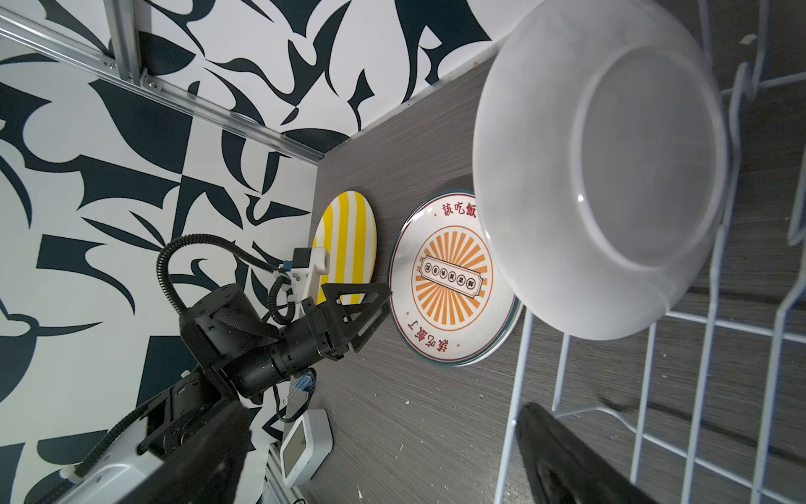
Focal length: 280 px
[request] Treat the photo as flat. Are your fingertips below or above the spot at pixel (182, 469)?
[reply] above
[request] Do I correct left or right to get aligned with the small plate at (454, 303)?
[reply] right
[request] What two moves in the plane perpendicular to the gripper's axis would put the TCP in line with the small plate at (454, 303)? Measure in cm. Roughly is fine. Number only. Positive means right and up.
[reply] (8, -12)
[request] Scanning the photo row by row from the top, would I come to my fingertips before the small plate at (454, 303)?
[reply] no
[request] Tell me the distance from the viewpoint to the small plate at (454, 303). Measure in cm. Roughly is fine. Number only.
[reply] 35
